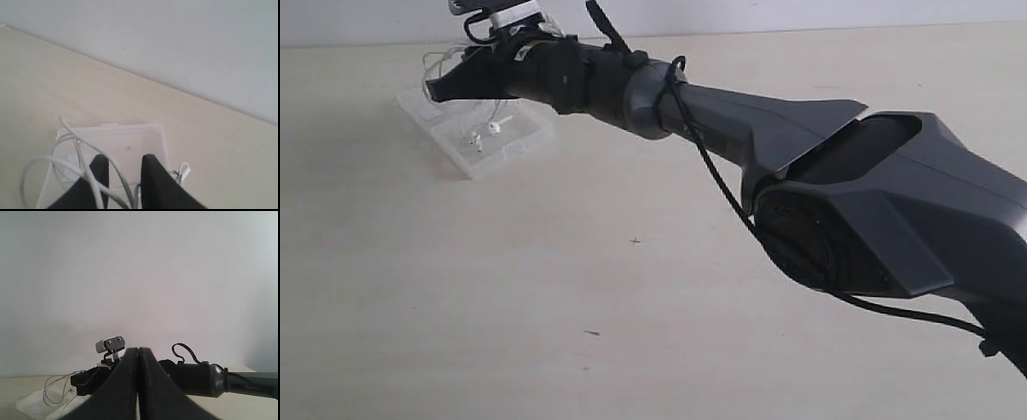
forward gap from the jaw tips along the approach axis to the case seen at x=129, y=139: 12 centimetres.
